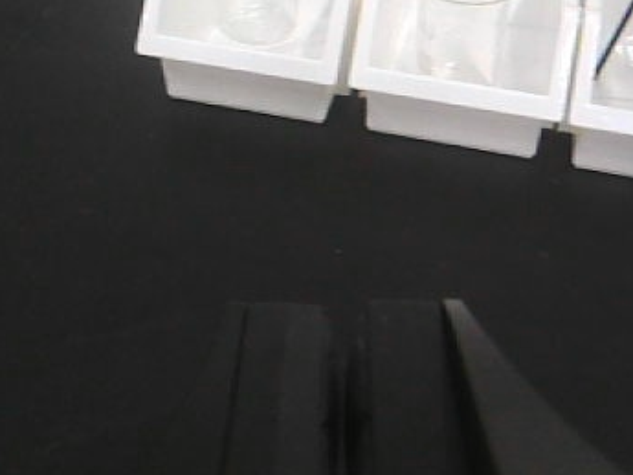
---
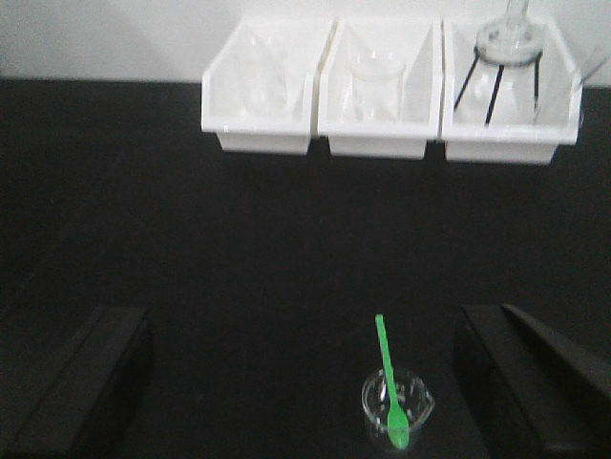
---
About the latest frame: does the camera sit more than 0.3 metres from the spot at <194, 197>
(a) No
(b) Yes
b
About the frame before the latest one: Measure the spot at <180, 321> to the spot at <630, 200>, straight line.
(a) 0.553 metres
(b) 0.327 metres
b
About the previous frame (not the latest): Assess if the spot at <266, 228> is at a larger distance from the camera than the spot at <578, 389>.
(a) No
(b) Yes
b
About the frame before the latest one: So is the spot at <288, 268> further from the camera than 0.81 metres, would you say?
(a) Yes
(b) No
b
